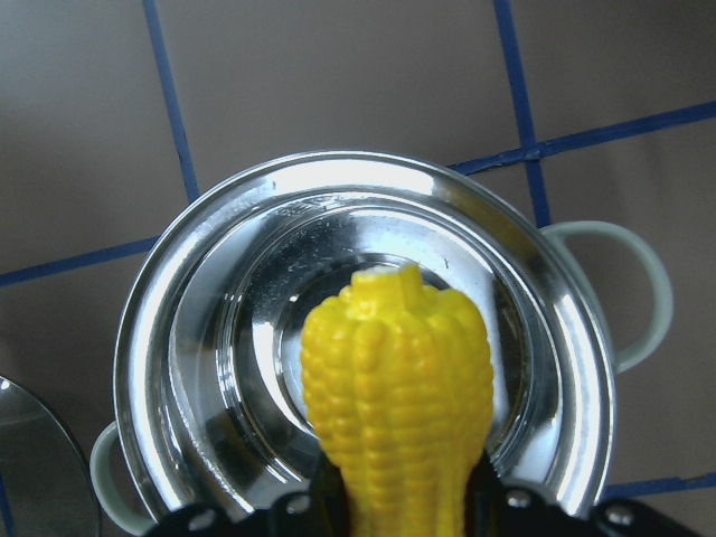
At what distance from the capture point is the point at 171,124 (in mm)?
385

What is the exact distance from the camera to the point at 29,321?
16.69 inches

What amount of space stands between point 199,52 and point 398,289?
1.058 ft

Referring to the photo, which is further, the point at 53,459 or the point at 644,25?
the point at 53,459

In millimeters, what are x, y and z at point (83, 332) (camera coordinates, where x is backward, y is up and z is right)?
(-416, -50, -221)

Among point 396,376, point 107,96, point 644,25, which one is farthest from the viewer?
point 107,96

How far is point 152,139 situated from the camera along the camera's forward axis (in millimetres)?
388

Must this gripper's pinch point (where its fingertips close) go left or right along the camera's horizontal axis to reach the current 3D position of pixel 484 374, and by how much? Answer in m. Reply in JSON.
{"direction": "right", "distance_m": 0.019}

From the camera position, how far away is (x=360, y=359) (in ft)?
0.400

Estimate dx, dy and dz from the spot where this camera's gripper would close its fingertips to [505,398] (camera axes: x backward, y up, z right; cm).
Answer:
(-11.8, -1.1, 6.6)

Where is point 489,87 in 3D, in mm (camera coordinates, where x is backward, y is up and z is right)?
(-345, 121, 86)

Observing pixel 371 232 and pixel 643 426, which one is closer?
pixel 371 232

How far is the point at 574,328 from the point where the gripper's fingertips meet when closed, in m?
0.106

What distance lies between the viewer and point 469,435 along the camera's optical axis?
0.129 m

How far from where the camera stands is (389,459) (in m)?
0.124

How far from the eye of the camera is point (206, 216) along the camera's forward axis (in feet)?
0.828

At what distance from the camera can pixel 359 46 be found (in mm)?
357

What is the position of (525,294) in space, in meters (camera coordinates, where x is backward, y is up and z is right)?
(-0.244, -0.011, 0.078)

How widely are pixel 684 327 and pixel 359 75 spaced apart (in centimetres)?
27.3

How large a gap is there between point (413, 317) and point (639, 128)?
28.3cm

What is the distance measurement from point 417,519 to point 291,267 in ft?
0.697

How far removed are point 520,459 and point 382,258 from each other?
0.434 feet

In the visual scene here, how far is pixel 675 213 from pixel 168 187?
351 millimetres

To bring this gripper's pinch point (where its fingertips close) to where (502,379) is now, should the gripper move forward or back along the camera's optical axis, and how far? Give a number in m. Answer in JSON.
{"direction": "forward", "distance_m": 0.120}

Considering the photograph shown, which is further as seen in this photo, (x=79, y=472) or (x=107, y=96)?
(x=79, y=472)

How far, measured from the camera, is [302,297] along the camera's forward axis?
0.333 metres

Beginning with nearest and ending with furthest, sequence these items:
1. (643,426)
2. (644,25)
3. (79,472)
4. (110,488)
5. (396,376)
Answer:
(396,376) < (110,488) < (644,25) < (643,426) < (79,472)
